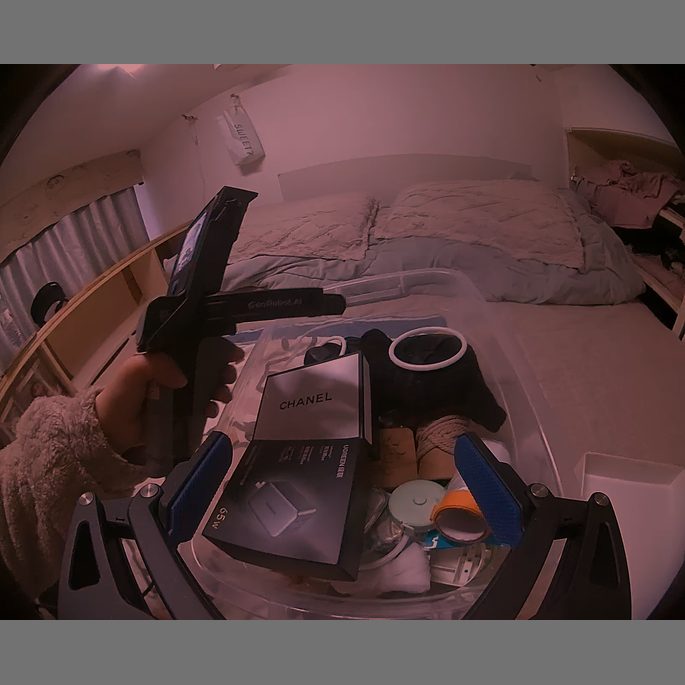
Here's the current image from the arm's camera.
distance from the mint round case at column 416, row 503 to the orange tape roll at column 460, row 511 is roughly 2 inches
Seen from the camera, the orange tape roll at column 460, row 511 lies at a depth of 5 inches.
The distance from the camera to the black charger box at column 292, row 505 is 6 inches.
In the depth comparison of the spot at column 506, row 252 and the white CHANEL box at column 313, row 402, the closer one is the white CHANEL box at column 313, row 402.
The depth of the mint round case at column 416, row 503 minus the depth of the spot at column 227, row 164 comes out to -30 inches.
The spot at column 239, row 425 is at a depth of 18 inches.
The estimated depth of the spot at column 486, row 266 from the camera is 25 inches.
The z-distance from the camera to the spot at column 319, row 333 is 23 inches.
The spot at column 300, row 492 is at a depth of 6 inches.
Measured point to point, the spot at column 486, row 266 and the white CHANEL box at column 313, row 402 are 26 inches apart.
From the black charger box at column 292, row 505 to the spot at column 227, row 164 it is 55 inches.
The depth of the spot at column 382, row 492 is 8 inches.
